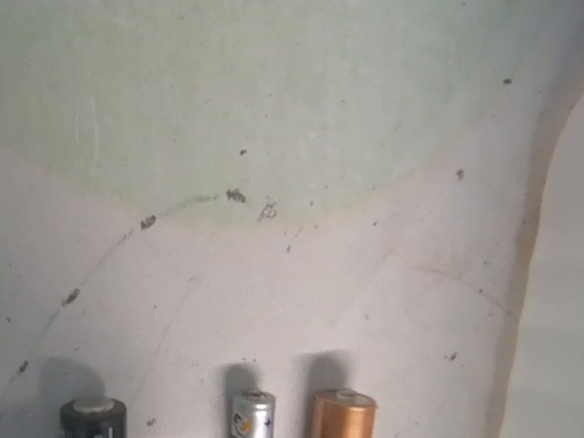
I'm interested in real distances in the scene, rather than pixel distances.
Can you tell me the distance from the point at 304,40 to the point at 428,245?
5.8cm

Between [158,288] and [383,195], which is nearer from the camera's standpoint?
[158,288]

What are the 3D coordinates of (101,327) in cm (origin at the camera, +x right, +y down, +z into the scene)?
(-4.1, 2.2, 11.3)

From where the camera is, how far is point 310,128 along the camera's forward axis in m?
0.137

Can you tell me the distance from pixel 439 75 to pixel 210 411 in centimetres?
9.3

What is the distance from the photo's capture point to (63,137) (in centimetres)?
10.9

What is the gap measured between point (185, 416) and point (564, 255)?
0.101 meters

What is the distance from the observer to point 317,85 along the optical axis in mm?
138

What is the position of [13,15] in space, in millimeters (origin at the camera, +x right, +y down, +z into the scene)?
(-53, -36, 104)

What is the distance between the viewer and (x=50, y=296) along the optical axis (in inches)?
4.23

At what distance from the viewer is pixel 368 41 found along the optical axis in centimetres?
14.4

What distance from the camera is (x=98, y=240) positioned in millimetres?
113

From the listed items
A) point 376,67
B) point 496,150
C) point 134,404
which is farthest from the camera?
point 496,150

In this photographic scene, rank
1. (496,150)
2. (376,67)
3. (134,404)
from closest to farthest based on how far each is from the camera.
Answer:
(134,404), (376,67), (496,150)

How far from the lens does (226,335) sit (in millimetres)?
128

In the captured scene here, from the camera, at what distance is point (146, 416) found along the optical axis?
0.389ft

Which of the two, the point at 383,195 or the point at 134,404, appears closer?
the point at 134,404

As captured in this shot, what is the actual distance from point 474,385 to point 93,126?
0.402 feet

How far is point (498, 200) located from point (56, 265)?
0.116m

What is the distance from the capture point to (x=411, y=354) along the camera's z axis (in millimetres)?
156

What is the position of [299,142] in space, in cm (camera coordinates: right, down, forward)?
(0.0, -1.5, 13.6)

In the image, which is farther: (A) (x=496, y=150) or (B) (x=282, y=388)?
(A) (x=496, y=150)
